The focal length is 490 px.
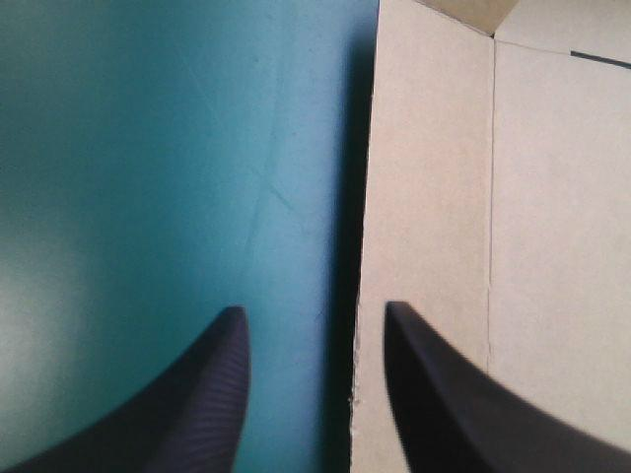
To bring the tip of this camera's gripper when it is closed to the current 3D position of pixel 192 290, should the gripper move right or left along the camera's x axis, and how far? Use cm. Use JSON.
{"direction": "left", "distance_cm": 6.7}

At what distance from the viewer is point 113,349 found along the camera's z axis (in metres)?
0.26

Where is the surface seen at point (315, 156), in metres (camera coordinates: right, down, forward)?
(0.003, -0.035, 0.299)

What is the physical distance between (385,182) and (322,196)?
38 millimetres

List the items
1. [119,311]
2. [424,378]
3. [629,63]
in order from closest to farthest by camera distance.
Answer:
[424,378] < [119,311] < [629,63]

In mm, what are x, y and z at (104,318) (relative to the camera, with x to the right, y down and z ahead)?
(-109, 56, 258)

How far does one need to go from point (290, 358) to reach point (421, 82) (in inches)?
7.51

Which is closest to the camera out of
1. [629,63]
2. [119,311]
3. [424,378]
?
[424,378]

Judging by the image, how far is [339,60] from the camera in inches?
12.31

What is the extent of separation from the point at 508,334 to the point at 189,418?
280 millimetres

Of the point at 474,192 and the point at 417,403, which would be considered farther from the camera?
the point at 474,192

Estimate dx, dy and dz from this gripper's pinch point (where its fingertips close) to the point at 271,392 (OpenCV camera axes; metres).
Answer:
(-0.024, 0.069, 0.151)

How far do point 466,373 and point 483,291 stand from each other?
0.24 meters

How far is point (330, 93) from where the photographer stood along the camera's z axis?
1.010 feet

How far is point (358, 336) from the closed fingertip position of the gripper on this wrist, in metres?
0.15

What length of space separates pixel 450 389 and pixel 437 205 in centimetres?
24.1

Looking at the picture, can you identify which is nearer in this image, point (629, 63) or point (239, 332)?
point (239, 332)

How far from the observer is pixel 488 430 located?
2.64 inches

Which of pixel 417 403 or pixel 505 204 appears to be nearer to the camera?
pixel 417 403

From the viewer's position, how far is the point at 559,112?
1.123 ft

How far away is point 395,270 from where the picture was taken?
0.29 metres

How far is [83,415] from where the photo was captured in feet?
0.82

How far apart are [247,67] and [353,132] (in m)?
0.08

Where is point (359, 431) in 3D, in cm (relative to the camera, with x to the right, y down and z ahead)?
(2.6, 11.7, 26.2)

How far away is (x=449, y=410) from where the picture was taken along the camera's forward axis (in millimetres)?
73

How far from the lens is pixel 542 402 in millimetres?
307

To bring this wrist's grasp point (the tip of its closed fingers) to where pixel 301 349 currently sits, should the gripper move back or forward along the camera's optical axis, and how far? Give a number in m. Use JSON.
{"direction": "forward", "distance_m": 0.159}
